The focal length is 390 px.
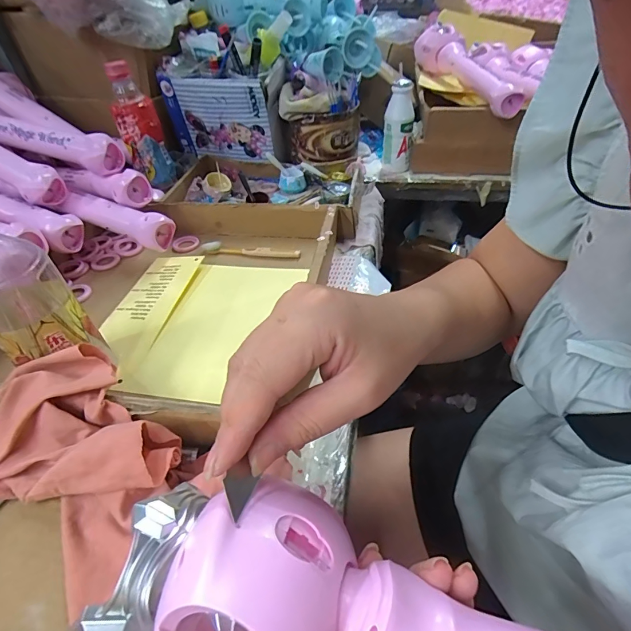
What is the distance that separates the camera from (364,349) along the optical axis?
171 millimetres

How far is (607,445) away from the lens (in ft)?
0.782

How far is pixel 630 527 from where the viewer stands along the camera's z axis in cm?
19.0

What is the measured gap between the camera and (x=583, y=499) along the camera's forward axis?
0.223 meters

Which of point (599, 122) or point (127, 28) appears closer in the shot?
point (599, 122)

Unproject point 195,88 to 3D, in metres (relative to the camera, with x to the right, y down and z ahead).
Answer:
(-0.189, -0.358, 0.611)

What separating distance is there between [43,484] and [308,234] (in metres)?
0.413

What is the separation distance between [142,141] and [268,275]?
292 millimetres

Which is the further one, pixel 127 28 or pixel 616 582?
pixel 127 28

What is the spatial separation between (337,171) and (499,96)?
27.3 centimetres

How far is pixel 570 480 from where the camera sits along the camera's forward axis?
240 mm

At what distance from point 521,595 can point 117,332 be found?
0.439 metres

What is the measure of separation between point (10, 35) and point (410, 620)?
34.41 inches

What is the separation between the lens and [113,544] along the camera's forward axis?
0.858ft

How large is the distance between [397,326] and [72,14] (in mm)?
669

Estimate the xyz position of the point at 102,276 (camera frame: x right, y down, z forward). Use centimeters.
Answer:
(-27.9, -5.1, 50.9)

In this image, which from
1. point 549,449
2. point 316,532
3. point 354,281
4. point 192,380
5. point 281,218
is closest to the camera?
point 316,532

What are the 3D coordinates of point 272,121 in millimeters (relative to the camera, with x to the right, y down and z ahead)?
(-71, -323, 646)

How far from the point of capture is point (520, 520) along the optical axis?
0.280 meters

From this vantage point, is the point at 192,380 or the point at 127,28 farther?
the point at 127,28

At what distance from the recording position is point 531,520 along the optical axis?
271mm

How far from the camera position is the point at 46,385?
0.974 ft

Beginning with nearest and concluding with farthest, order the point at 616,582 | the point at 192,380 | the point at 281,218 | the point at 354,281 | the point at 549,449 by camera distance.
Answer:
the point at 616,582 → the point at 549,449 → the point at 192,380 → the point at 354,281 → the point at 281,218
